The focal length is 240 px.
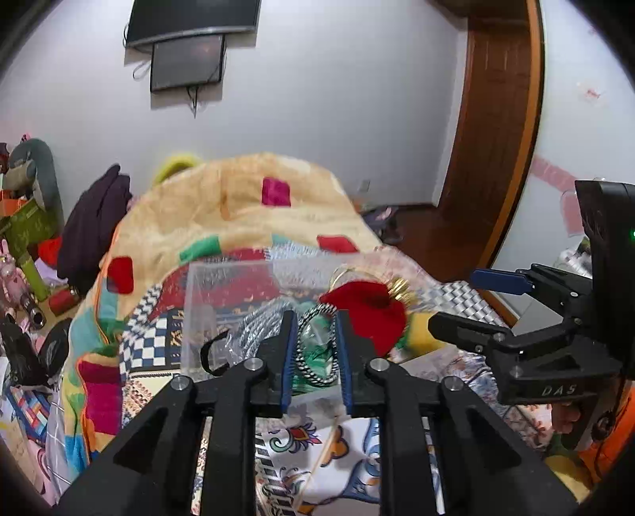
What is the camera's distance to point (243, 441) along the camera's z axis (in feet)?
0.155

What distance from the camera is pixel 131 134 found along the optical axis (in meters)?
0.937

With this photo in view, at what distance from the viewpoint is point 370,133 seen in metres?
1.559

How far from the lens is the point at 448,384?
66 millimetres

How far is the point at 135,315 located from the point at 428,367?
15.36 inches

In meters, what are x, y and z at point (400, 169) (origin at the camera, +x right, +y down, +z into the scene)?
(0.682, -0.719, 1.847)

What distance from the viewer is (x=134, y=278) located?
438 millimetres

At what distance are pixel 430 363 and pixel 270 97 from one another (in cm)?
146.8

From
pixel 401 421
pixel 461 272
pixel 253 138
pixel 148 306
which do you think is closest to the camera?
pixel 401 421

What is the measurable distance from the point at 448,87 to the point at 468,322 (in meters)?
2.314

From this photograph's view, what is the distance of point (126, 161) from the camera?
1.007 meters

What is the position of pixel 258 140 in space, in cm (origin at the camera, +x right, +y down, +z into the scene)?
(-35.3, -69.0, 131.2)

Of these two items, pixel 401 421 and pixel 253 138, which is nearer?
pixel 401 421

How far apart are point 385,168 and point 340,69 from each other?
85.9 cm

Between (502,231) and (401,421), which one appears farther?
(502,231)

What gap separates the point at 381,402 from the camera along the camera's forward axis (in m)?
0.065

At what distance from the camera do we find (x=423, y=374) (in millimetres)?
195

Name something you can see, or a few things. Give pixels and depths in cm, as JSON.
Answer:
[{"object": "red pouch", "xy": [367, 313], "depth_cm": 21.7}]
